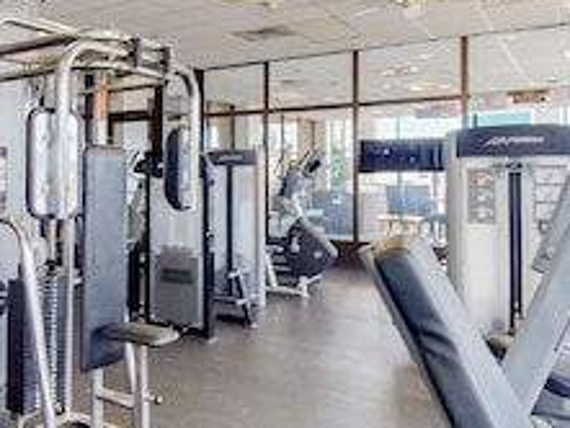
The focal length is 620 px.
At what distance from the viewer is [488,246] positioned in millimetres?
4274

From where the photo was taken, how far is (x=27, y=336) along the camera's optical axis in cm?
264

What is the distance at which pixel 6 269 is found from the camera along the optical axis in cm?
316

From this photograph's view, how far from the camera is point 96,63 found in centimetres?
276

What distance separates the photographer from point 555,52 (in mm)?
9761

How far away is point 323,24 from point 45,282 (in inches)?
228

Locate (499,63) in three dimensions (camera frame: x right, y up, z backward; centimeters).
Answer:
(273, 216, -1001)

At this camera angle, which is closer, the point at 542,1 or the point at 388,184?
the point at 542,1

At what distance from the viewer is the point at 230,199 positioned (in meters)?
5.94

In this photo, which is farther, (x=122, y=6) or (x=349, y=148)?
(x=349, y=148)

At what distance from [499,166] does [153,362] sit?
2.53m

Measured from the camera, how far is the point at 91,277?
2.56 metres

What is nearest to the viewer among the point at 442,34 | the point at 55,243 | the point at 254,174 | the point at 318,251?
the point at 55,243

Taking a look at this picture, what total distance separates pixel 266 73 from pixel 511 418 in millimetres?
8980

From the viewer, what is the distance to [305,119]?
10374 mm

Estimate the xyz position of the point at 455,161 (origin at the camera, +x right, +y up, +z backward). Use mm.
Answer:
(928, 341, -4303)

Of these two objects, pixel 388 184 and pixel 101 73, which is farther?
pixel 388 184

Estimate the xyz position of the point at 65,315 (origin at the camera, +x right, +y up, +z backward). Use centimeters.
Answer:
(-101, -48, -277)

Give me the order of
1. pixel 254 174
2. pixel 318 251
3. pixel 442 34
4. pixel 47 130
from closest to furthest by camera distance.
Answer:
pixel 47 130 → pixel 254 174 → pixel 318 251 → pixel 442 34

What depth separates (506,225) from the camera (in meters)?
4.23

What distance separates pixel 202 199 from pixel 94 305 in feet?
8.68

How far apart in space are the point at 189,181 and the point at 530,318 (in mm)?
1668

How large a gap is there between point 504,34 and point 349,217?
3025 millimetres
